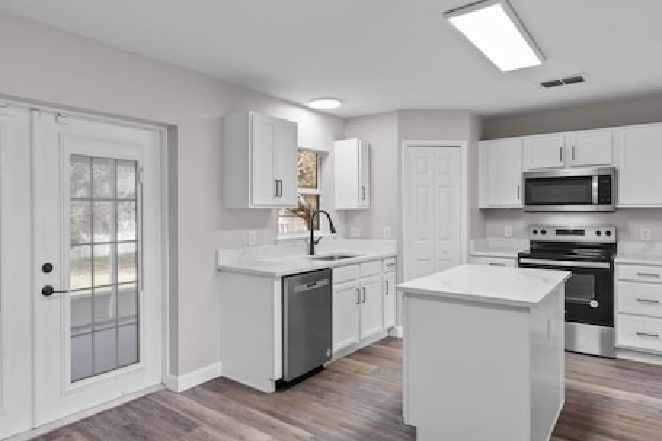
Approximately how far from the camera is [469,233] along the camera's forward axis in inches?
199

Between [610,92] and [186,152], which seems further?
[610,92]

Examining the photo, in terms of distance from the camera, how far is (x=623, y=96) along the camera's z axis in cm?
461

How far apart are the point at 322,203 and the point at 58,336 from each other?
3.01 metres

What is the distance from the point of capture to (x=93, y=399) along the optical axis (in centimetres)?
296

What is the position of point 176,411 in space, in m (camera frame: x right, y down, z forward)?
(-1.05, 1.29, 2.99)

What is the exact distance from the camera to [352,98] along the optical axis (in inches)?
174

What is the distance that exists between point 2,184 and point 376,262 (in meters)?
3.22

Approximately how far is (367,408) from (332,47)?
248 cm

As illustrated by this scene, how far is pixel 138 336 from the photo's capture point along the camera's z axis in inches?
128

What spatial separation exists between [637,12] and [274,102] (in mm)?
2782

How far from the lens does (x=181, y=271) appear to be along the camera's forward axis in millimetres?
3340

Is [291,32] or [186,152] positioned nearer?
[291,32]

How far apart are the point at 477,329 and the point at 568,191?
9.85 ft

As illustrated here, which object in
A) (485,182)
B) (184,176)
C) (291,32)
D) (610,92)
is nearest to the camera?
(291,32)

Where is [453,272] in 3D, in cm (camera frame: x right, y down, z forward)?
(81, 35, 314)

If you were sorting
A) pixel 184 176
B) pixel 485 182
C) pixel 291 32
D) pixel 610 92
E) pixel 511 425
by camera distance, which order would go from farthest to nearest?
pixel 485 182 > pixel 610 92 > pixel 184 176 > pixel 291 32 > pixel 511 425

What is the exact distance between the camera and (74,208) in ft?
9.34

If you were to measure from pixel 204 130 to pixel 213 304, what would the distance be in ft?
4.64

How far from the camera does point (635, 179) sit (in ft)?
14.8

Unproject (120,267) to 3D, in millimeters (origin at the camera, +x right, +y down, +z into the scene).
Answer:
(-1519, 334, 3132)

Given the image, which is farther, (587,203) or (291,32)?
(587,203)

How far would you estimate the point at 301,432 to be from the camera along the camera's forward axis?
2757mm
